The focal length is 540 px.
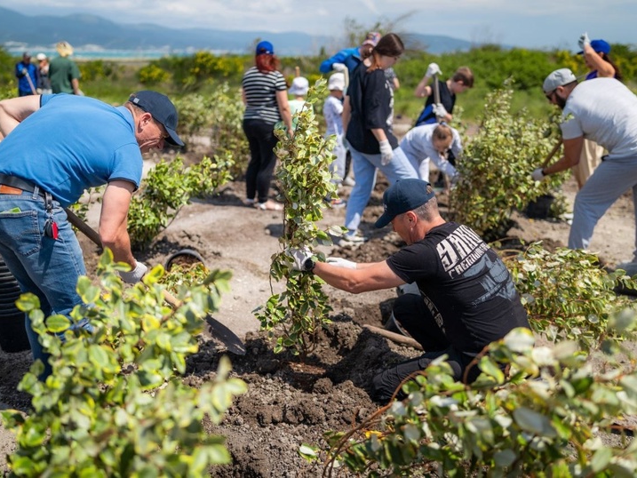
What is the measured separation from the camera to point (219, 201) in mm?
6465

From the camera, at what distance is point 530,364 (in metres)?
1.25

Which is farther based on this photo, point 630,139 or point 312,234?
point 630,139

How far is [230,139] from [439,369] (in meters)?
6.56

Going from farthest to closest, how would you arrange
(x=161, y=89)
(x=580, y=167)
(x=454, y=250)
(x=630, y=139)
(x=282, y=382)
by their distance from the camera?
(x=161, y=89) → (x=580, y=167) → (x=630, y=139) → (x=282, y=382) → (x=454, y=250)

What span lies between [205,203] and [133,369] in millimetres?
3326

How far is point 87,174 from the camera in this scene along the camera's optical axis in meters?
2.31

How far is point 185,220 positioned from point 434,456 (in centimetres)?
453

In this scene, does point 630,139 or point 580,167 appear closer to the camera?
point 630,139

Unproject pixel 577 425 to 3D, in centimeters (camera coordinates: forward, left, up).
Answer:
(145, -69, -49)

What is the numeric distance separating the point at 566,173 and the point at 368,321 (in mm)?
3588

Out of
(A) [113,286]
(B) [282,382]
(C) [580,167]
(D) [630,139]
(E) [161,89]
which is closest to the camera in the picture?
(A) [113,286]

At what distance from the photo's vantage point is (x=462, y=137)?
7234mm

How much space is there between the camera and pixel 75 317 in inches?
56.4

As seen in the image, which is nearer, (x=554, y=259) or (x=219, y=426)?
(x=219, y=426)

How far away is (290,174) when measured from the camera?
8.83 ft

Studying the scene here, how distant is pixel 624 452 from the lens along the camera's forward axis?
1276 mm

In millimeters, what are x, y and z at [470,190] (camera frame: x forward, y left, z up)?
(4822, -1343, 428)

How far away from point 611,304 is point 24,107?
10.8 ft

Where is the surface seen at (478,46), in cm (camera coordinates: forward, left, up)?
(2877, -843, 1014)

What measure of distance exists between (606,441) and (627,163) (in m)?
2.30

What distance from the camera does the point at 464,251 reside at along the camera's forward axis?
246 centimetres

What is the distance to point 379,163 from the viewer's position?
15.6 ft
